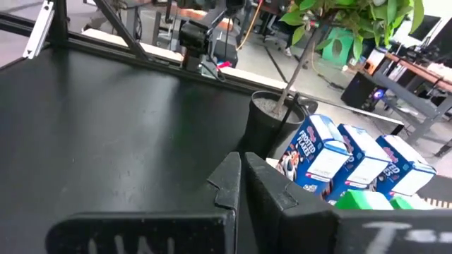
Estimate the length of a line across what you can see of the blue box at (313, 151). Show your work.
Physical size ≈ 8.0 cm
Endpoints: (293, 138), (339, 168)
Size in the image = √((339 - 293)² + (168 - 138)²) = 55 px
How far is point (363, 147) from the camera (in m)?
0.30
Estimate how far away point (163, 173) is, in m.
0.38
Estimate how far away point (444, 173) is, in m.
2.47
